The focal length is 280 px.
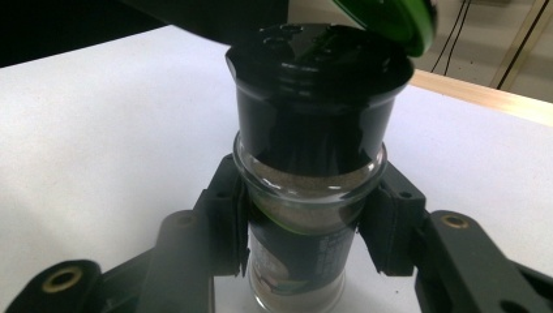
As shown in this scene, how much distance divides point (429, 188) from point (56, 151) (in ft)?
0.830

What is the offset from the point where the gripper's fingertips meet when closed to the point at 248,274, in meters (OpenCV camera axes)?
(-0.021, 0.045, 0.011)

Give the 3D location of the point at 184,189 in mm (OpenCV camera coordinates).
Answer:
(-56, 21, 172)

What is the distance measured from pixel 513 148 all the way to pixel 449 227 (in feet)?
0.640

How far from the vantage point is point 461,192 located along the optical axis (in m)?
0.171

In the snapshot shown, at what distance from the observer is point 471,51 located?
113.2 cm

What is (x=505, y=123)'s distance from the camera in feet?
0.751

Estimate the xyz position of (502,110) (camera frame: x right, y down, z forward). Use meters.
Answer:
(0.234, -0.047, 0.290)

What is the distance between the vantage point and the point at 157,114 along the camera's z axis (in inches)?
9.45

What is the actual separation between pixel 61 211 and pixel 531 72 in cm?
147.5

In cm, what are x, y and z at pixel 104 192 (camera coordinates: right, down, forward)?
(-10.3, 2.2, 17.0)

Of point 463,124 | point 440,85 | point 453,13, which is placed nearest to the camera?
point 463,124

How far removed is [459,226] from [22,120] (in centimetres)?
30.4

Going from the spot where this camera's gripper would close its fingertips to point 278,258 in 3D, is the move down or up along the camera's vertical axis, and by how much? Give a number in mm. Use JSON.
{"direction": "down", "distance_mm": 21}

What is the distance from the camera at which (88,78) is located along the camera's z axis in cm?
29.5

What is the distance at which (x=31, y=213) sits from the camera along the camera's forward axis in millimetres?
158

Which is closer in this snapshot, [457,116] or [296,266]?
[296,266]

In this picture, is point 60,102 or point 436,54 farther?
point 436,54

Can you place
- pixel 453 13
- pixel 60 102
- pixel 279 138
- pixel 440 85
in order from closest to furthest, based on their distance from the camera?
pixel 279 138
pixel 60 102
pixel 440 85
pixel 453 13

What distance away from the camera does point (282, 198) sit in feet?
0.204

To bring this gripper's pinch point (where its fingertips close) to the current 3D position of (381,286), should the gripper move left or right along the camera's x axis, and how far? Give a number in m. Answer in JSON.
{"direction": "right", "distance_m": 0.038}

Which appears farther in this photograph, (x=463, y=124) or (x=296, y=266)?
(x=463, y=124)

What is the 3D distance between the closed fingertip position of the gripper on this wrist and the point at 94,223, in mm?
118

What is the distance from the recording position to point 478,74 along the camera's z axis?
116.8 cm

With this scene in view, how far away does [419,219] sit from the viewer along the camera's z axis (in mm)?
71

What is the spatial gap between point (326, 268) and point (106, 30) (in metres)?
0.801

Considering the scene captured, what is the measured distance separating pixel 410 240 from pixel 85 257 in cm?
14.5
